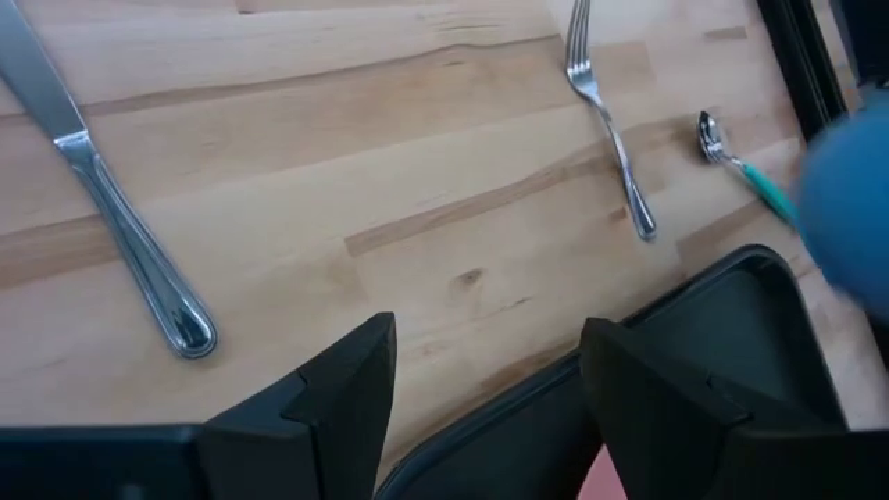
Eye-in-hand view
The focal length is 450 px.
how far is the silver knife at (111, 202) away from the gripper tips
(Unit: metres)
roughly 0.19 metres

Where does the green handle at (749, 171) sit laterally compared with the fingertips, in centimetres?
right: 28 centimetres

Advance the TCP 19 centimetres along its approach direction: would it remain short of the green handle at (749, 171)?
yes

